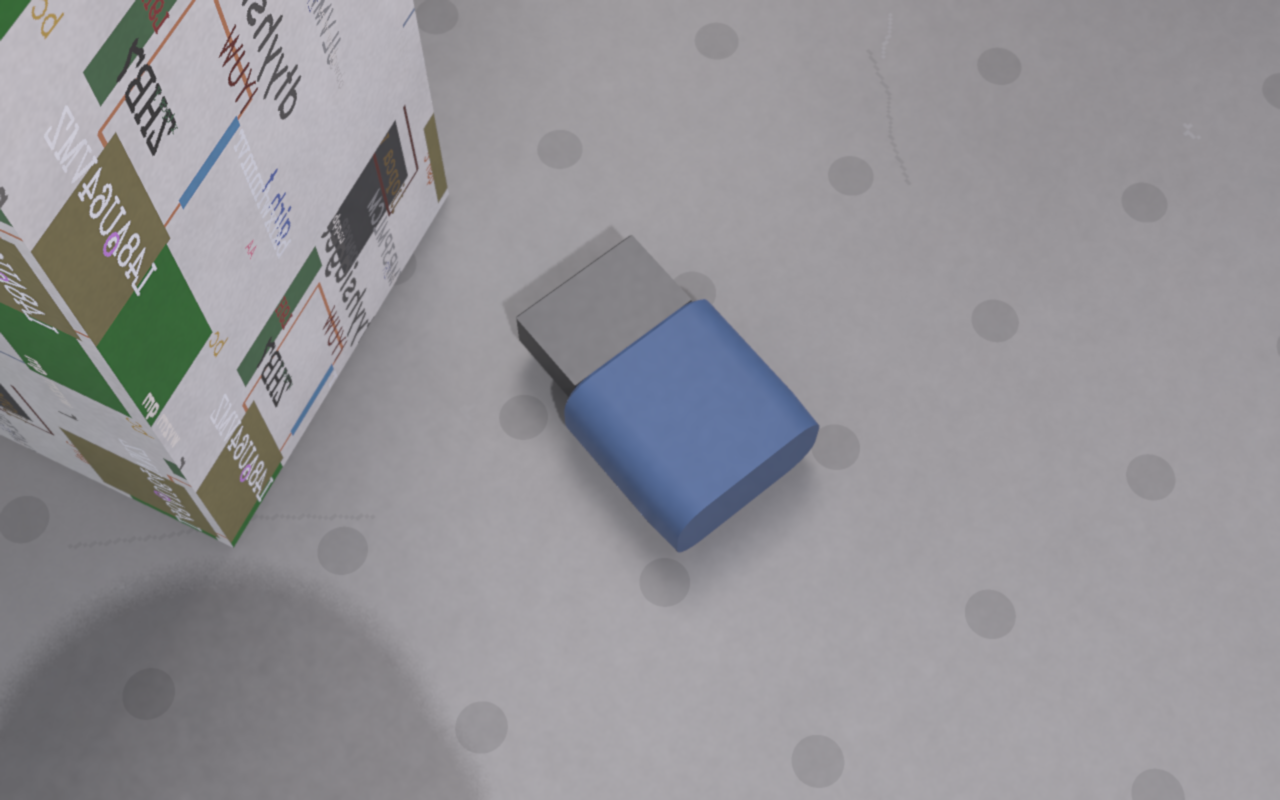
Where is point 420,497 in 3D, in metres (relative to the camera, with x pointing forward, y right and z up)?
(0.242, -0.032, -0.014)

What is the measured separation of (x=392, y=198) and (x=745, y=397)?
0.058m

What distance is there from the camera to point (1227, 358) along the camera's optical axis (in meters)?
0.252

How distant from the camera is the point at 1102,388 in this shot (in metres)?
0.250

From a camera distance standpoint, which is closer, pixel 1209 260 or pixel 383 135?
pixel 383 135

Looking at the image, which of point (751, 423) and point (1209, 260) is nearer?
point (751, 423)

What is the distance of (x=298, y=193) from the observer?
207mm

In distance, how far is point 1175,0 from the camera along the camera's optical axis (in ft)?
0.910

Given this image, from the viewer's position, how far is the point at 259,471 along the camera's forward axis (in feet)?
0.769

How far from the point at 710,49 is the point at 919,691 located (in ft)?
0.359

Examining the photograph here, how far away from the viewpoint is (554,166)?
0.865 feet

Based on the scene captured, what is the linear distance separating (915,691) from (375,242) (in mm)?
99

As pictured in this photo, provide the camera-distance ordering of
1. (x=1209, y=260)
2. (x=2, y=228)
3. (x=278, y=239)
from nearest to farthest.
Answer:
(x=2, y=228) → (x=278, y=239) → (x=1209, y=260)

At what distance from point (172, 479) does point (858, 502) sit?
3.78 inches

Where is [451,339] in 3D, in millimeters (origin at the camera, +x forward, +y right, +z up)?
(252, -28, 9)

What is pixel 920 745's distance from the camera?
0.750 ft

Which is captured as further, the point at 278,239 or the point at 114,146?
the point at 278,239

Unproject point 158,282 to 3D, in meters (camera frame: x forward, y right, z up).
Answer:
(0.182, -0.052, 0.013)

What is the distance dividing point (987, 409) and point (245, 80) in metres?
0.121

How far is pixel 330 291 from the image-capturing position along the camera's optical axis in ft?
0.757

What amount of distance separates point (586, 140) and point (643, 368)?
5.0 cm

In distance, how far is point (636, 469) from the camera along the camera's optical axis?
0.229 m

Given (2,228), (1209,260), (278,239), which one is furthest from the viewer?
(1209,260)
